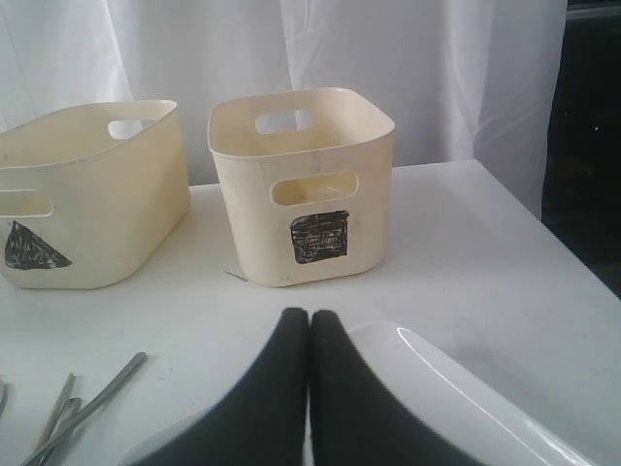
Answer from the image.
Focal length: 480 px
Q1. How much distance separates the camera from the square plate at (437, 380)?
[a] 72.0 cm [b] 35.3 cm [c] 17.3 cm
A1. b

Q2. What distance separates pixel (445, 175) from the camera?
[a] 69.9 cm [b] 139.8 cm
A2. a

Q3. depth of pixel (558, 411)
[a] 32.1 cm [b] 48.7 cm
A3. a

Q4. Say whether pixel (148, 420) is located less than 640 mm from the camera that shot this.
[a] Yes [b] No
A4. a

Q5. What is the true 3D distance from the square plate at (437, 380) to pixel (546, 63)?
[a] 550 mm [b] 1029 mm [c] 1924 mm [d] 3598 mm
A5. a

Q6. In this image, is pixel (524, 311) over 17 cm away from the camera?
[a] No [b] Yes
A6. b

